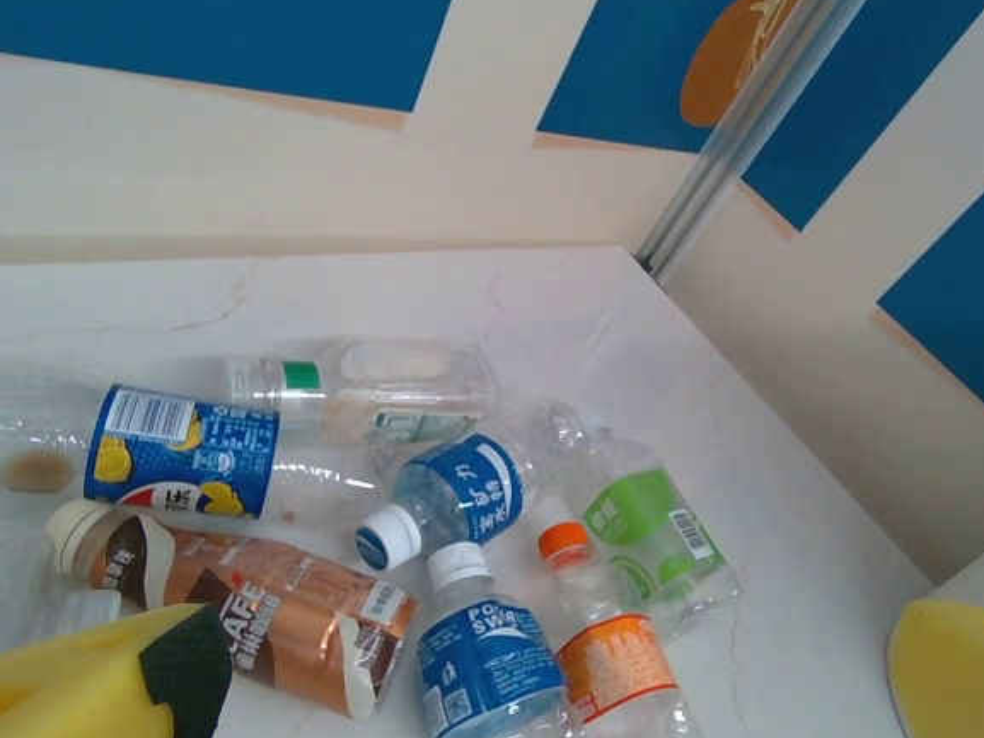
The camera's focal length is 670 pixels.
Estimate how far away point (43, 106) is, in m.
0.361
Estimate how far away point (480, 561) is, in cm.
35.5
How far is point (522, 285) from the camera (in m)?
0.640
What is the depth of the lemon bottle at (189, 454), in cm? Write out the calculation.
Real size ≈ 5.4 cm
Edge pixels: (187, 511), (192, 398)
Size in the image = √((192 - 187)² + (511 - 398)²) = 113 px
Depth = focal length × real size / size in the image = 670 × 5.4 / 113 = 32.0 cm
